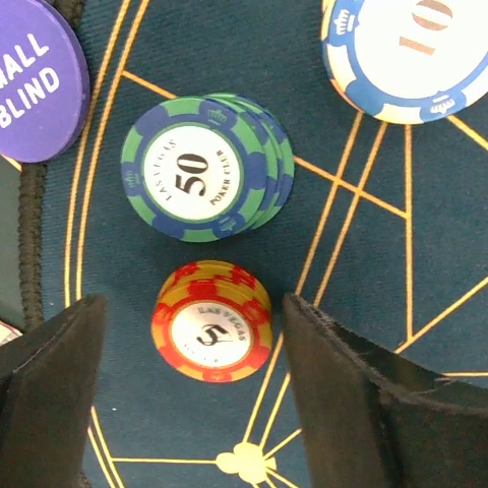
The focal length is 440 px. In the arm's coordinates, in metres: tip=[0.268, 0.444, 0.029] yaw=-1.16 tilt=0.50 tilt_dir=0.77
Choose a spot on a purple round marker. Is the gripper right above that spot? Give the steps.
Purple round marker: at (21, 71)
Spot straight below the gripper: (190, 328)
Gap right in the picture ≈ -0.049 m
Gap up in the picture ≈ 0.080 m
Picture right, in the arm's axes = (cos(yaw), sin(yaw)) = (cos(-1.16), sin(-1.16)) = (0.399, -0.917)
Picture up, in the arm's axes = (-sin(yaw), cos(yaw)) = (0.917, 0.399)
Move = gap right × picture right + gap up × picture up = -0.049 × (0.399, -0.917) + 0.080 × (0.917, 0.399) = (0.054, 0.077) m
New position = tip + move = (0.268, 0.444) + (0.054, 0.077) = (0.322, 0.521) m
Length of the move = √(0.054² + 0.077²) = 0.094 m
Lined up (within 0.02 m)? 0.094 ≥ 0.02, so no
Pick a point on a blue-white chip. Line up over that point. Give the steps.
Blue-white chip: at (420, 53)
Spot straight below the gripper: (190, 328)
Gap right in the picture ≈ 0.054 m
Gap up in the picture ≈ 0.082 m
Picture right, in the arm's axes = (cos(yaw), sin(yaw)) = (cos(-1.16), sin(-1.16)) = (0.399, -0.917)
Picture up, in the arm's axes = (-sin(yaw), cos(yaw)) = (0.917, 0.399)
Move = gap right × picture right + gap up × picture up = 0.054 × (0.399, -0.917) + 0.082 × (0.917, 0.399) = (0.097, -0.017) m
New position = tip + move = (0.268, 0.444) + (0.097, -0.017) = (0.365, 0.427) m
Length of the move = √(0.097² + (-0.017)²) = 0.098 m
Already lined up (within 0.02 m)? 0.098 ≥ 0.02, so no
